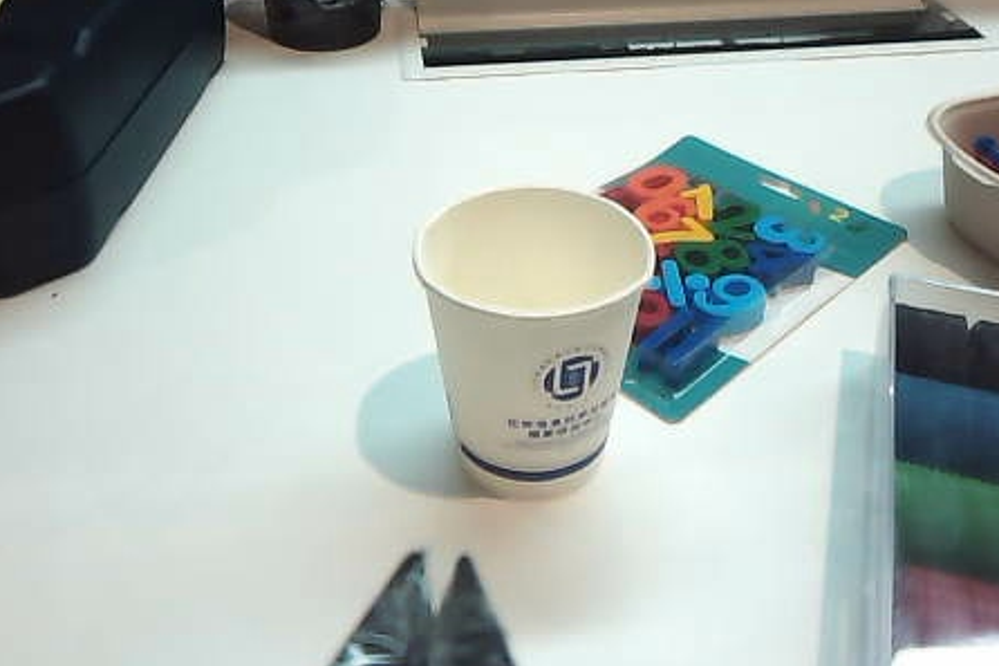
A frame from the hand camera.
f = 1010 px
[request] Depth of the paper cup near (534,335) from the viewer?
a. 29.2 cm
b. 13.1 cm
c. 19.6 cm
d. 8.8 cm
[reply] a.
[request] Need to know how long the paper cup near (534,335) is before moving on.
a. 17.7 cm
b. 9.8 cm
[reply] b.
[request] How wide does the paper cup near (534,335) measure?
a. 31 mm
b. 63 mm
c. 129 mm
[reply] b.
